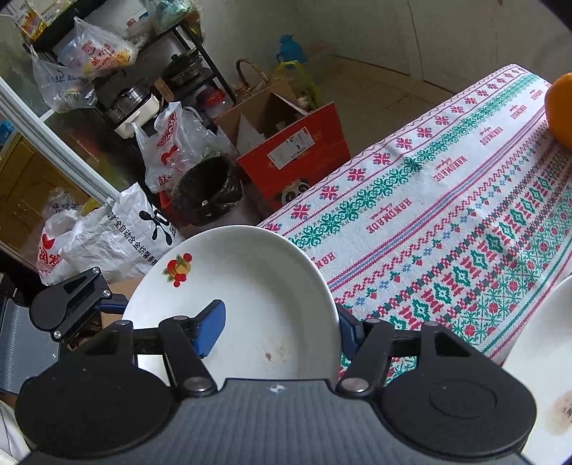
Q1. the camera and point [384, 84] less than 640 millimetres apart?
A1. No.

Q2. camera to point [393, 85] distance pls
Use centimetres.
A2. 110.9 centimetres.

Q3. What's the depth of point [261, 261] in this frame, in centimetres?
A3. 17.0 centimetres.

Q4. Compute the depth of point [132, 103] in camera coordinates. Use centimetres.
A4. 92.6 centimetres.

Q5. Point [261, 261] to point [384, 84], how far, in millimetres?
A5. 1439 millimetres.

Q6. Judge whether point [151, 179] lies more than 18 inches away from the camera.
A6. Yes.

